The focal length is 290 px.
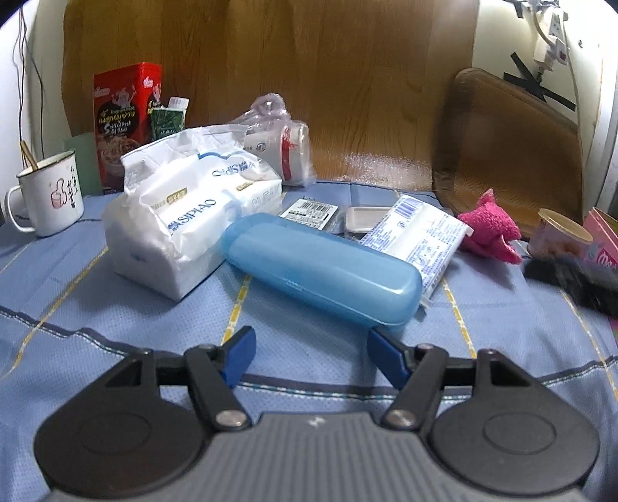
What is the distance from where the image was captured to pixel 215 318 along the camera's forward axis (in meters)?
0.169

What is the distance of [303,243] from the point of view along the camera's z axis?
7.40 inches

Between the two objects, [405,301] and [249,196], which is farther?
[249,196]

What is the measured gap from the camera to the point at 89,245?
0.220m

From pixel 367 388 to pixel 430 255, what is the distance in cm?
11.5

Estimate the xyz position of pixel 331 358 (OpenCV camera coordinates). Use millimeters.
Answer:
(8, 52, 155)

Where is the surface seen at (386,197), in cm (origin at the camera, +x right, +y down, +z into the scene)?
(9.3, -9.1, 37.2)

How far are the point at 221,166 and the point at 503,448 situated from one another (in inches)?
10.20

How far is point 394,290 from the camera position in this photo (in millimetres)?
158

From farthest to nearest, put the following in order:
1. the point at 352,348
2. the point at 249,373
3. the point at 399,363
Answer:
1. the point at 352,348
2. the point at 249,373
3. the point at 399,363

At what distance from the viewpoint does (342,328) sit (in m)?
0.173

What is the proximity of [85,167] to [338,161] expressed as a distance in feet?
1.363

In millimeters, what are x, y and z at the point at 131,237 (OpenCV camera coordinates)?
(-120, -18, 159)

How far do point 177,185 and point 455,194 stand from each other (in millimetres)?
398

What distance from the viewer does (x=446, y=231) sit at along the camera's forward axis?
22.1 centimetres

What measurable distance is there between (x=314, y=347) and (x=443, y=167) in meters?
0.409

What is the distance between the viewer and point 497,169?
411 millimetres

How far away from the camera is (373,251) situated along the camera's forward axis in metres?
0.184

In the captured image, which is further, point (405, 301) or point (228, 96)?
point (228, 96)

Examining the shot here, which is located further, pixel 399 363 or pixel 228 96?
pixel 228 96

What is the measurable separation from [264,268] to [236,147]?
0.141 metres

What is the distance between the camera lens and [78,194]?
25.7 cm

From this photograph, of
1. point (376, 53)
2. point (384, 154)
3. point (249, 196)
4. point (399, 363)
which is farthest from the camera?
point (384, 154)
